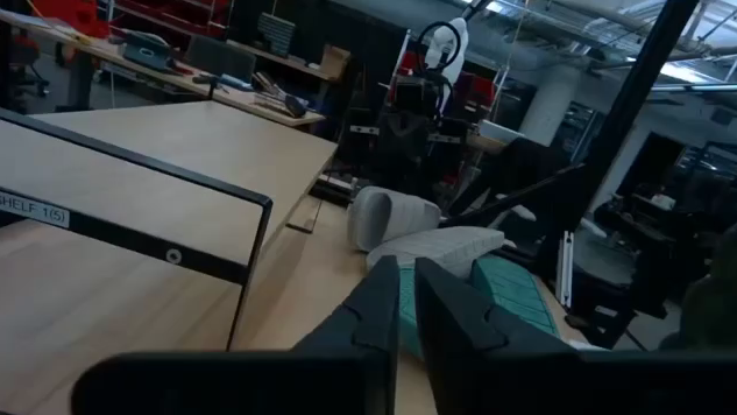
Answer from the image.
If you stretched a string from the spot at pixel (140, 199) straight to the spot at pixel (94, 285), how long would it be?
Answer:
20.9 cm
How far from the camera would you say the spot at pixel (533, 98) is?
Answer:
448.6 cm
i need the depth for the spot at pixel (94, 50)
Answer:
216.2 cm
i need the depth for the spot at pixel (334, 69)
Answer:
415.0 cm
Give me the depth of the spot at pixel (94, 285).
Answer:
33.9 cm
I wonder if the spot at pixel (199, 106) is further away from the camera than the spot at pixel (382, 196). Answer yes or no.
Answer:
no
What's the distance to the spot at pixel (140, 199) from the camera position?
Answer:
19.3 cm
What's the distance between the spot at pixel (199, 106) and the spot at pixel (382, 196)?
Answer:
28.9 cm
